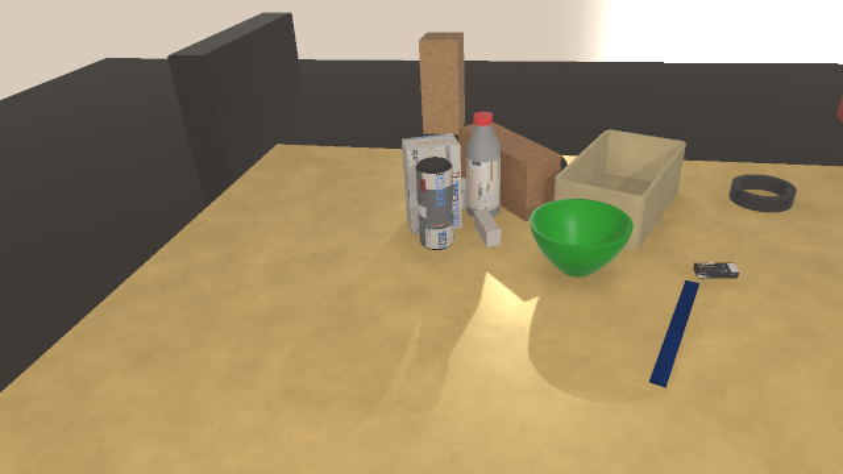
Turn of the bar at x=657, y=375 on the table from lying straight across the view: 60°
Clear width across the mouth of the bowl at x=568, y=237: 5.1 in
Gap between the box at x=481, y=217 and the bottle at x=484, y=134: 0.7 in
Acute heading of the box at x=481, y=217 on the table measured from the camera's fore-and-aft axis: 10°
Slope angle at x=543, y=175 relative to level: 90°
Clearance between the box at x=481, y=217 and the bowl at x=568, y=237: 2.5 in
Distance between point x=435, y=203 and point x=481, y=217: 4.0 in
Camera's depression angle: 30°
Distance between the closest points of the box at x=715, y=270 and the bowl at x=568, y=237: 4.1 in
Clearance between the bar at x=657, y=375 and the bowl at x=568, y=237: 3.6 in
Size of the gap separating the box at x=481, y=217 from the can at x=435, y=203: 1.7 in
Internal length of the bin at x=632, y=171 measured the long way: 9.0 in
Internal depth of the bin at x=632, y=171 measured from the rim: 3.2 in
